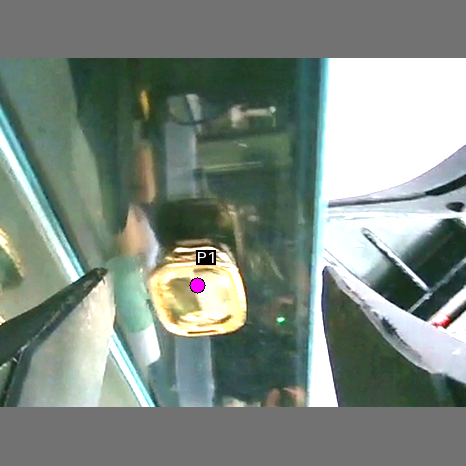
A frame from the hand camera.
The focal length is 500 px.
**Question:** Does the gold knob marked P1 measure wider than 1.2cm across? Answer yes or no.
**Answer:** yes

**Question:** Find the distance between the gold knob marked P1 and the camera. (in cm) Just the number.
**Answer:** 14.9

